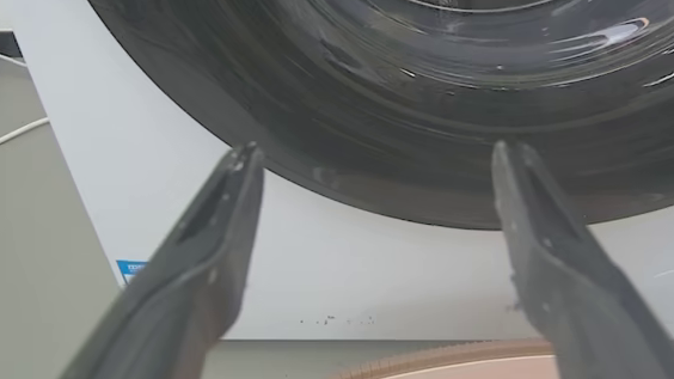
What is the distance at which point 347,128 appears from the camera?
0.368m

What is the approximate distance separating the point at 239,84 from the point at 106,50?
92 millimetres

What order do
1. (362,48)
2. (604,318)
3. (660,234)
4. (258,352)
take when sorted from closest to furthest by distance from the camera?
(604,318) < (362,48) < (660,234) < (258,352)

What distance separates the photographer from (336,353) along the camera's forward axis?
1.956 ft

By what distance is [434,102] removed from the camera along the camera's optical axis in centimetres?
36.4

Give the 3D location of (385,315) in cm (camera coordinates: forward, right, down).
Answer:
(54.5, 4.4, 11.3)

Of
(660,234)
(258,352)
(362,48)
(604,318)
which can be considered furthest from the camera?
(258,352)

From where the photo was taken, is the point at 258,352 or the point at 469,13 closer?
the point at 469,13

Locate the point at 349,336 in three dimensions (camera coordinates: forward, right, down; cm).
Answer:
(57.1, 1.2, 13.8)

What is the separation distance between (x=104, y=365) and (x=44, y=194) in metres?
0.829

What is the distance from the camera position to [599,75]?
1.144 ft

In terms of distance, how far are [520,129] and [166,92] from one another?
8.55 inches

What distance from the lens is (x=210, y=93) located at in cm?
35.1

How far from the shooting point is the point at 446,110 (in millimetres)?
365

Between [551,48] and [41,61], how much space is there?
332mm

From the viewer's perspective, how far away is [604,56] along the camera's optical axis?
358 mm

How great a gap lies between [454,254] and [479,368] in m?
0.090

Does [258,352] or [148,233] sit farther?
[258,352]

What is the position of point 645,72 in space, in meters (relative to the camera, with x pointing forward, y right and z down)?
(0.335, 0.188, -0.071)

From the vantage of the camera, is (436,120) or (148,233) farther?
(148,233)

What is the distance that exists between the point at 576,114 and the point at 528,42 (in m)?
0.061

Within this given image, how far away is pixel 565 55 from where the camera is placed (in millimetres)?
368

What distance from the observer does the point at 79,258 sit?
72.9cm
